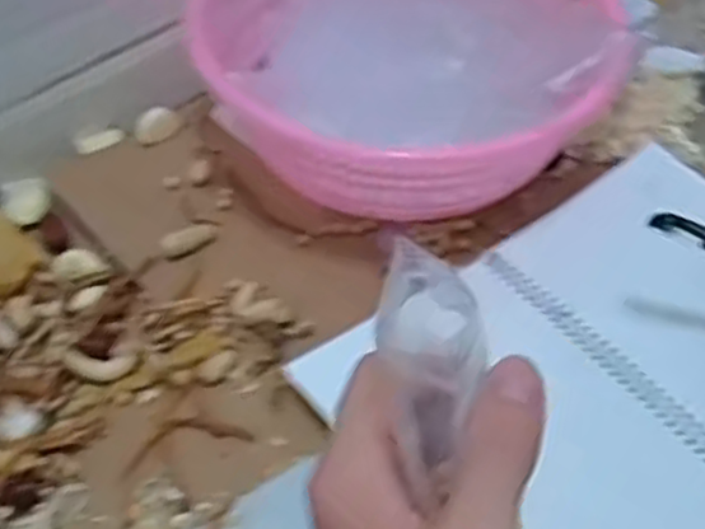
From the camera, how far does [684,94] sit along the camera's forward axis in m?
0.59

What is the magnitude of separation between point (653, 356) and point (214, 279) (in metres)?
0.25

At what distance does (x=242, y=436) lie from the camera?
0.45m

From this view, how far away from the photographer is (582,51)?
516mm

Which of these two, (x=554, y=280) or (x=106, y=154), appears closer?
(x=554, y=280)

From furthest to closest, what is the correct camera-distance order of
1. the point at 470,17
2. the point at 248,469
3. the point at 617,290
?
the point at 470,17 → the point at 617,290 → the point at 248,469

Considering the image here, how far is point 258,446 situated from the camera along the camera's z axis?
0.45m

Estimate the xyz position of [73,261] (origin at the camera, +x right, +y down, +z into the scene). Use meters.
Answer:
(-0.163, -0.001, 0.529)

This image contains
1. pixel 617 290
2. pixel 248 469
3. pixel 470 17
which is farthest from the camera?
pixel 470 17

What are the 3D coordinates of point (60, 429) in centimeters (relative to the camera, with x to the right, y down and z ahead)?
(-14.8, 8.4, 45.1)

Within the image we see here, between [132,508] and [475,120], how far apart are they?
278mm

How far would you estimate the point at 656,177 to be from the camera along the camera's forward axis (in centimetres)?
55.7

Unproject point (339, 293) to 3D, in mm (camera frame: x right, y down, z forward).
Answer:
(-8, 17, 512)

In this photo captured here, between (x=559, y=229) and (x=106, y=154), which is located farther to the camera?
(x=106, y=154)

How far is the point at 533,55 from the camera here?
0.53 metres

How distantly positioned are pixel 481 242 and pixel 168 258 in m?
0.19

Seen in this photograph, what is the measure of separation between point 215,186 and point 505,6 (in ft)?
0.68

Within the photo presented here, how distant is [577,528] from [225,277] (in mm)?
236

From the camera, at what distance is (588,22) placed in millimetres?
536

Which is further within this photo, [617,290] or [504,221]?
[504,221]

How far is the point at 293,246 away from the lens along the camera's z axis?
21.32 inches

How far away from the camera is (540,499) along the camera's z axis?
16.85 inches

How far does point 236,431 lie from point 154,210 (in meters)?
0.17
